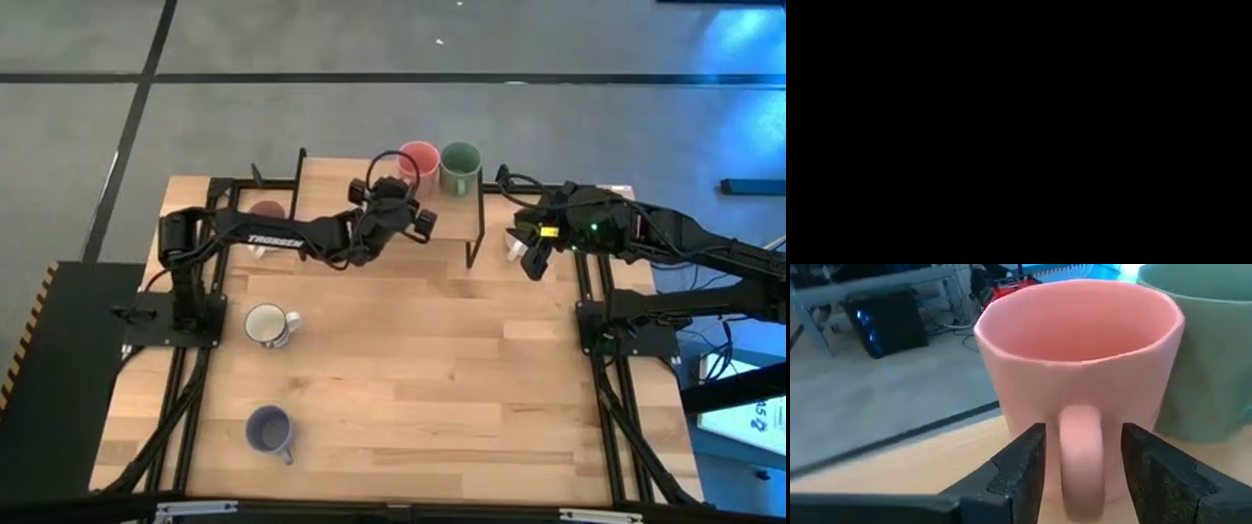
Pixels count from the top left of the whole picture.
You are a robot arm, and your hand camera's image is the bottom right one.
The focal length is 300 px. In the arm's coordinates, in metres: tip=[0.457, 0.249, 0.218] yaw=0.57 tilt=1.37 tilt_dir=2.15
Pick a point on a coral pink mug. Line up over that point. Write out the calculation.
Coral pink mug: at (1075, 365)
Going straight down, the gripper lands at: (1082, 434)
Gap right in the picture ≈ -0.002 m
Gap up in the picture ≈ 0.000 m
Picture right, in the arm's axes = (cos(yaw), sin(yaw)) = (cos(0.57), sin(0.57)) = (0.842, 0.540)
Picture up, in the arm's axes = (-sin(yaw), cos(yaw)) = (-0.540, 0.842)
Move = gap right × picture right + gap up × picture up = -0.002 × (0.842, 0.540) + 0.000 × (-0.540, 0.842) = (-0.002, -0.001) m
Target = tip + move = (0.457, 0.249) + (-0.002, -0.001) = (0.455, 0.248) m
Distance to move = √((-0.002)² + (-0.001)²) = 0.002 m
Lined up before the move (within 0.02 m)? 0.002 < 0.02, so yes
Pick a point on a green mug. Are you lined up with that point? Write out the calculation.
Green mug: at (1231, 338)
Going straight down, the gripper lands at: (1082, 434)
Gap right in the picture ≈ 0.071 m
Gap up in the picture ≈ 0.042 m
Picture right, in the arm's axes = (cos(yaw), sin(yaw)) = (cos(0.57), sin(0.57)) = (0.842, 0.540)
Picture up, in the arm's axes = (-sin(yaw), cos(yaw)) = (-0.540, 0.842)
Move = gap right × picture right + gap up × picture up = 0.071 × (0.842, 0.540) + 0.042 × (-0.540, 0.842) = (0.037, 0.074) m
Target = tip + move = (0.457, 0.249) + (0.037, 0.074) = (0.494, 0.323) m
Distance to move = √(0.037² + 0.074²) = 0.083 m
Lined up (within 0.02 m)? 0.083 ≥ 0.02, so no
